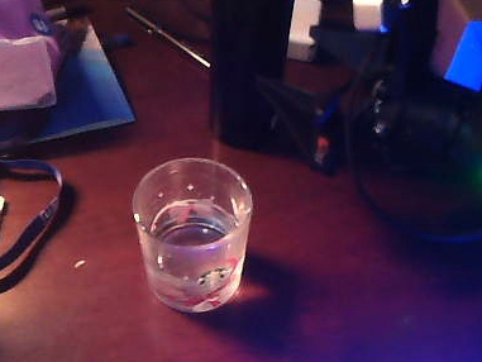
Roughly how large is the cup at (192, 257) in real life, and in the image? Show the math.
Actual span ≈ 11.2 cm
Opposite edges: (192, 158), (192, 312)
Apparent span = 312 - 158 = 154 px
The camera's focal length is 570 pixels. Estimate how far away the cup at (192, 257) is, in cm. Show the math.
Distance = focal length * actual span / apparent span = 570 * 11.2 / 154 = 41.5 cm
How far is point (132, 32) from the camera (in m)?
0.610
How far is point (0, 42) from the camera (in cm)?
44.7
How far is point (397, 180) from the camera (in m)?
0.533
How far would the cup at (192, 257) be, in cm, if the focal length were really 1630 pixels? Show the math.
Distance = focal length * actual span / apparent span = 1630 * 11.2 / 154 = 118.5 cm
